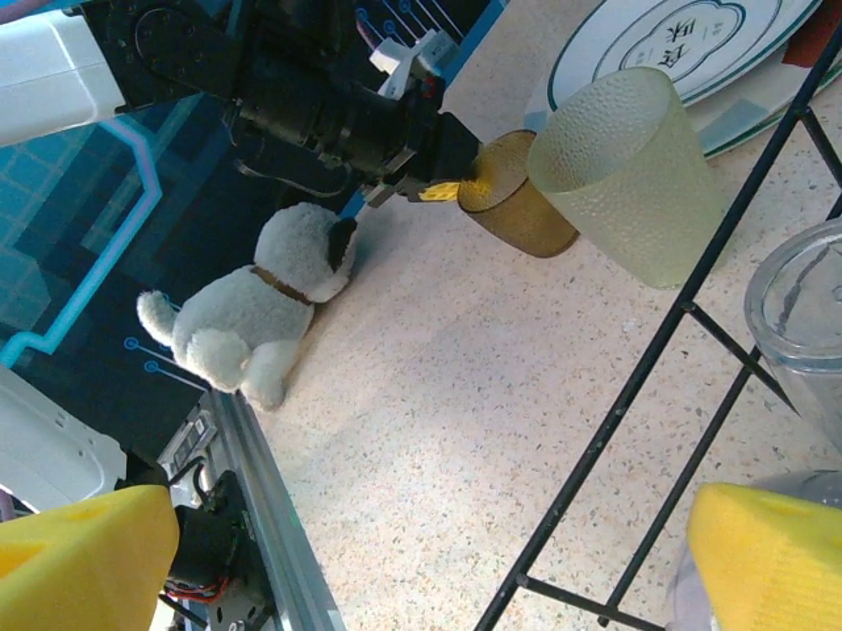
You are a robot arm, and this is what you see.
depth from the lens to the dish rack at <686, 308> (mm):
176
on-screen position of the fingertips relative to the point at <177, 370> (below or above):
below
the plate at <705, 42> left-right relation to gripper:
right
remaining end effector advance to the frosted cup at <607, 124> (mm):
220
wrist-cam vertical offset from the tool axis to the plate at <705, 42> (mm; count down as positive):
-89
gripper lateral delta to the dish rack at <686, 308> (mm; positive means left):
-89
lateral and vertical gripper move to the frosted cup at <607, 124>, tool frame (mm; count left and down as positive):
-95, -46
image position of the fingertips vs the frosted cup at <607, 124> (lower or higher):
lower
